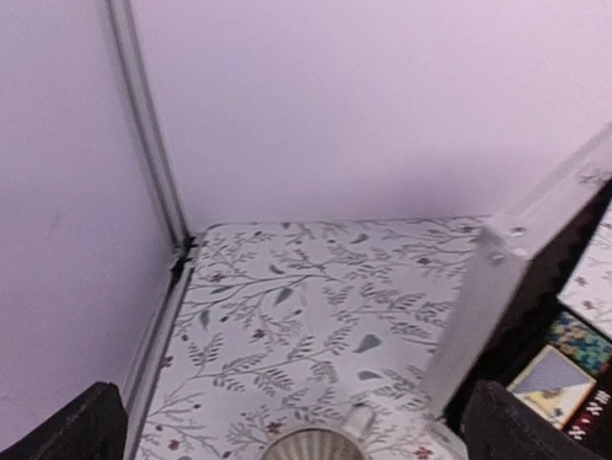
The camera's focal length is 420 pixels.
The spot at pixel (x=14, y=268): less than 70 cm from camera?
Yes
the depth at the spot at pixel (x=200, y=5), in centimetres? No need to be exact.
Approx. 41 cm
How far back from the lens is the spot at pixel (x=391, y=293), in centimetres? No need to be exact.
Approx. 48 cm
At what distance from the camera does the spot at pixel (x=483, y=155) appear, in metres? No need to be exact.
Approx. 0.51 m
